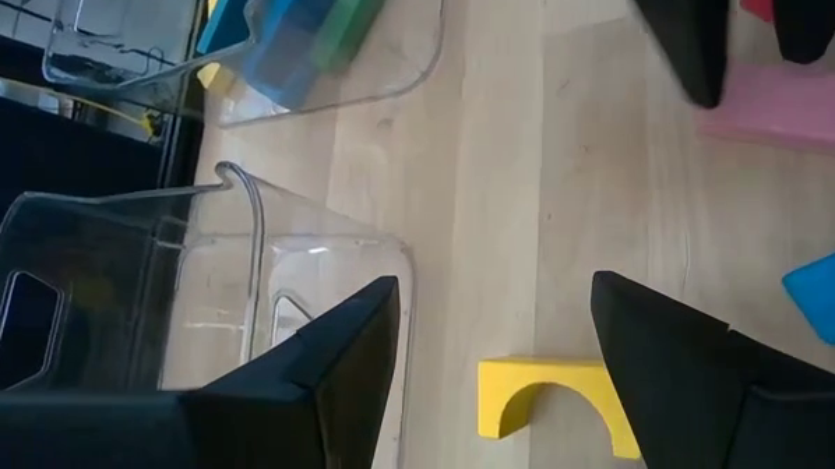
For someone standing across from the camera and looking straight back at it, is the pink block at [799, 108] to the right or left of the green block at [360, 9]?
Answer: Left
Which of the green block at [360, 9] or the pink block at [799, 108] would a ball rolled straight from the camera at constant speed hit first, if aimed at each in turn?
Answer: The pink block
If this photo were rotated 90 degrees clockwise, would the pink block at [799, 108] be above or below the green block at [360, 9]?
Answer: Below
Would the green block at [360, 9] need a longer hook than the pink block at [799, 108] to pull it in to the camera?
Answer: Yes
